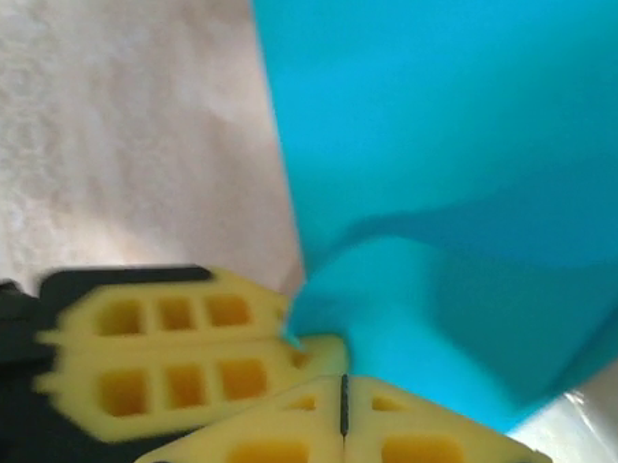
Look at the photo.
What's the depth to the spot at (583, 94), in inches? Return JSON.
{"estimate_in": 3.2}
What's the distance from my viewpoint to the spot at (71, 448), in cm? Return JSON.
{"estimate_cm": 9.8}
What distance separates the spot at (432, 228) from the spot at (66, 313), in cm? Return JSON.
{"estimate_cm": 8.0}
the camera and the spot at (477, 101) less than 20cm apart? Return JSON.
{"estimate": true}
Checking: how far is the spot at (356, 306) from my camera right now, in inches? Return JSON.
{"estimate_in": 4.8}
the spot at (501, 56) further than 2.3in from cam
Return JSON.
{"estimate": true}
